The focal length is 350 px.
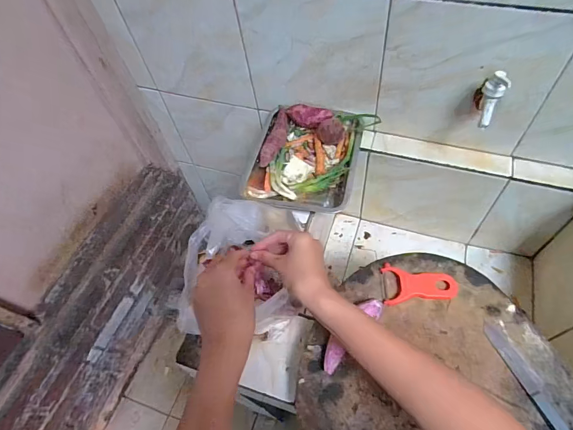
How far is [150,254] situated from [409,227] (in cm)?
86.6

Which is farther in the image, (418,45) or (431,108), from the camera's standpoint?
(431,108)

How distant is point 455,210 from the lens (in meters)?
0.827

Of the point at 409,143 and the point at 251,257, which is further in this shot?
the point at 409,143

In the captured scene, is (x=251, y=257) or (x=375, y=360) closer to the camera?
(x=375, y=360)

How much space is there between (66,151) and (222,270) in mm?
813

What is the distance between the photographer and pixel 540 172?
701 mm

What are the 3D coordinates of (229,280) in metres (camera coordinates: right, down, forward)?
(-0.059, 0.069, 0.374)

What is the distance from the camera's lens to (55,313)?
37.93 inches

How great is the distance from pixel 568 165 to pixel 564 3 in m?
0.336

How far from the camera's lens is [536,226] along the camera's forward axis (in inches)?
31.08

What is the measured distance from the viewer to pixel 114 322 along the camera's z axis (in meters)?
1.155

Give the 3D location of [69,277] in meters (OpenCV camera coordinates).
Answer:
(-0.593, 0.171, 1.000)

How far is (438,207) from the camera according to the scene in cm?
84.4

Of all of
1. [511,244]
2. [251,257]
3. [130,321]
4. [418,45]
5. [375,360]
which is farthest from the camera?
[130,321]

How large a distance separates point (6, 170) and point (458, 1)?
1.004m

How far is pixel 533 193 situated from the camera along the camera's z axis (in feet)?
2.349

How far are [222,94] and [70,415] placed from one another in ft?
3.340

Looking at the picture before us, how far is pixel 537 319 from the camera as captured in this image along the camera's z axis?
0.773 m

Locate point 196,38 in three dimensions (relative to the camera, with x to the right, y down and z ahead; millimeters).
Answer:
(-197, -392, 791)

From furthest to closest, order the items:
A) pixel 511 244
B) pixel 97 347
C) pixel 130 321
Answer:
pixel 130 321
pixel 97 347
pixel 511 244

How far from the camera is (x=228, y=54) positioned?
0.792 m

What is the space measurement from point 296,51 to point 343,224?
1.586 ft
